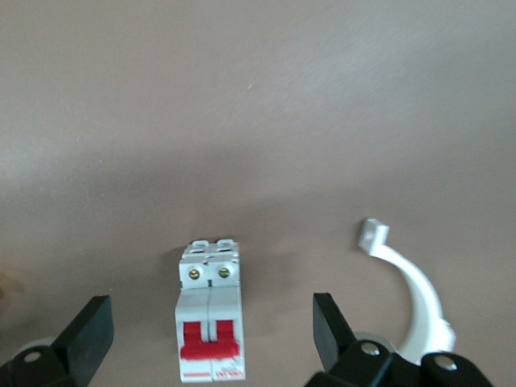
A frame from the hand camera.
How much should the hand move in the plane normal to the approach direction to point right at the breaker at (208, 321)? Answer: 3mm to the left; 20mm down
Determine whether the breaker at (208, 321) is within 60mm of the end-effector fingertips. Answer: yes
